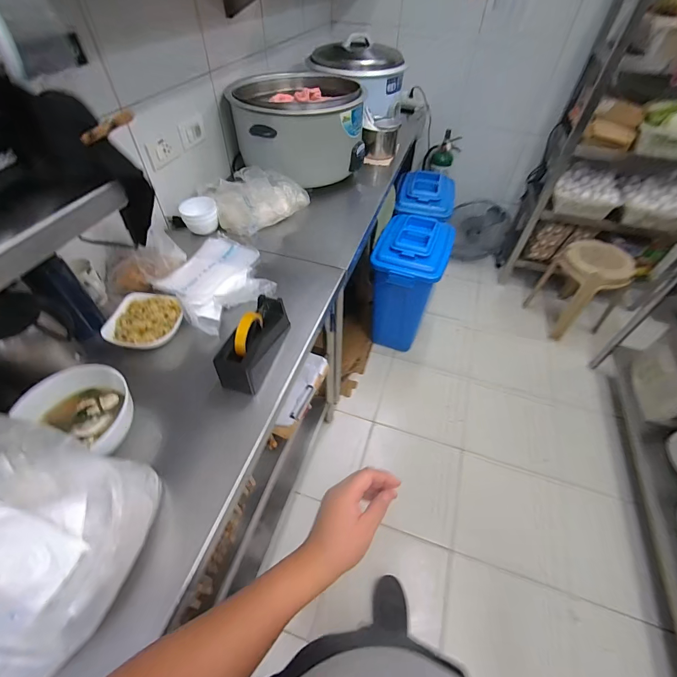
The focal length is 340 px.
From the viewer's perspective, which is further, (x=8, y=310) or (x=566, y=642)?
(x=566, y=642)

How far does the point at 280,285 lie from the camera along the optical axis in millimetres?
1088

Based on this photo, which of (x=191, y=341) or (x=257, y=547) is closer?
(x=191, y=341)

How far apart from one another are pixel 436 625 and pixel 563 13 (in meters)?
2.476

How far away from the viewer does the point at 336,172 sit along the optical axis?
1.197 metres

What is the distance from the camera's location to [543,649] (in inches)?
42.48

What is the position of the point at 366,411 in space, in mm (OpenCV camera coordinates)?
(136, 358, 1669)

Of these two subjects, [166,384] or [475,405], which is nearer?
[166,384]

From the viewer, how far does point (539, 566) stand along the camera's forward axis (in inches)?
50.81

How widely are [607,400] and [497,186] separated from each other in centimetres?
135.3

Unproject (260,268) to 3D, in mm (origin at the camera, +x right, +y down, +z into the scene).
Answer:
(-231, -209, 1011)

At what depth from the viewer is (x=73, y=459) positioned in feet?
1.625

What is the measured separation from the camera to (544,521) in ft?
4.462

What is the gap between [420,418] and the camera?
1644 mm

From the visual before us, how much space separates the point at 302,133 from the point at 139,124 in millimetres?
457

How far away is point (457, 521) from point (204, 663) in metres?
1.314

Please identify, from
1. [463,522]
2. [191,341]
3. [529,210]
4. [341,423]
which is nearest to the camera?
[191,341]

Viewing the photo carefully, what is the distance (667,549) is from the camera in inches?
43.30

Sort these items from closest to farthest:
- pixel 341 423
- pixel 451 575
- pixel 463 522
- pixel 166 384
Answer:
pixel 166 384, pixel 451 575, pixel 463 522, pixel 341 423

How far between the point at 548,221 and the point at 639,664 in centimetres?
189.3

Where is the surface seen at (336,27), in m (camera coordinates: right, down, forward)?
(-0.010, -1.538, 1.684)

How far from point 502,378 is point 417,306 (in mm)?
660

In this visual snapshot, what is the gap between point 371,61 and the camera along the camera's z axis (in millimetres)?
1417
